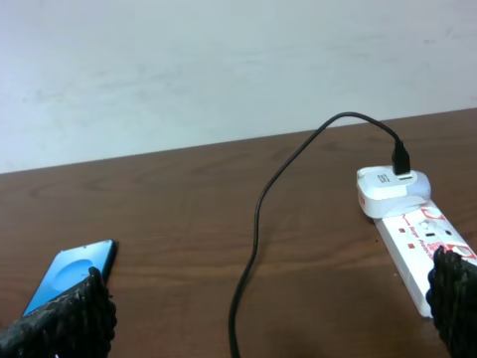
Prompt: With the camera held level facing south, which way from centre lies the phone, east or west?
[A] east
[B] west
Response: [A] east

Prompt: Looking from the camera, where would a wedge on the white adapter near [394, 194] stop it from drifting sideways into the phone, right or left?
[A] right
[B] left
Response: [B] left

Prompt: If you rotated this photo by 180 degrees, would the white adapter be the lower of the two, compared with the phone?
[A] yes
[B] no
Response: [A] yes

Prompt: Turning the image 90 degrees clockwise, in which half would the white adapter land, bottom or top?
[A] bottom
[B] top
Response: [A] bottom

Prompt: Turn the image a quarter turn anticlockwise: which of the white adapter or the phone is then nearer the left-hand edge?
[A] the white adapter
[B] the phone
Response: [A] the white adapter

